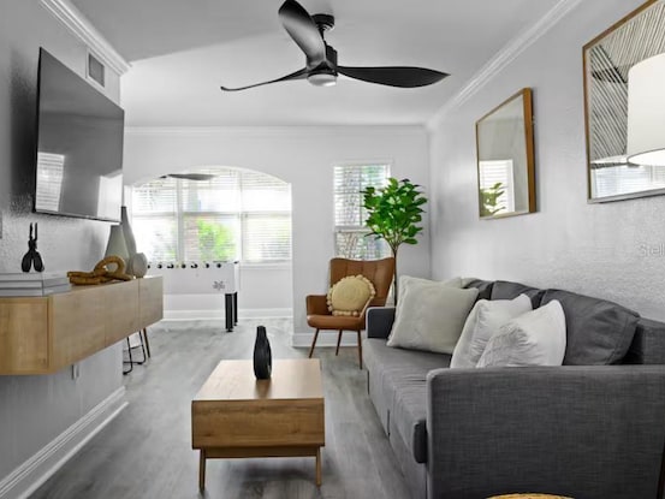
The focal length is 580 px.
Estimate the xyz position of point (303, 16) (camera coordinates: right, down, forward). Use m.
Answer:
(-0.13, -1.05, 2.61)

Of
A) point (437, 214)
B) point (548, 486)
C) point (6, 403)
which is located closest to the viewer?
point (548, 486)

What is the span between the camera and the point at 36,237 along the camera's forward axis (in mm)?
2886

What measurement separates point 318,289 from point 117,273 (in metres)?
3.47

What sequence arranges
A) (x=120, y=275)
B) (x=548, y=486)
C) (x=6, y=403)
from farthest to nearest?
(x=120, y=275) → (x=6, y=403) → (x=548, y=486)

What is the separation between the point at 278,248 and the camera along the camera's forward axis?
9.38 metres

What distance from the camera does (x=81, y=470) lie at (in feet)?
9.76

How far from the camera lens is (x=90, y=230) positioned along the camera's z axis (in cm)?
374

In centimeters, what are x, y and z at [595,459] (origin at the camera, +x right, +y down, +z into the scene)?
(94, 75, 209)

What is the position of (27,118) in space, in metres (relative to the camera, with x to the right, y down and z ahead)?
(-1.51, -0.65, 2.86)

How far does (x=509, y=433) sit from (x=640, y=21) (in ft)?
5.85

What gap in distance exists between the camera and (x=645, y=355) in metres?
2.24

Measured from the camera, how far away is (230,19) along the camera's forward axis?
345 cm

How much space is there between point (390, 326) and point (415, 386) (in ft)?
4.75

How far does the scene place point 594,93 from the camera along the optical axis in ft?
9.37

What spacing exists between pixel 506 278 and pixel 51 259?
9.84 ft

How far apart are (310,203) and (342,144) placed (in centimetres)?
77

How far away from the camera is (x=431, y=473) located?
2.11m

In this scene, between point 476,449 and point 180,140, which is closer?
point 476,449

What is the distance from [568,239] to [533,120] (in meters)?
0.88

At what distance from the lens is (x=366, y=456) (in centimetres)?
314

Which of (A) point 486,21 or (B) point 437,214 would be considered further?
(B) point 437,214

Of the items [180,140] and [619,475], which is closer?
[619,475]
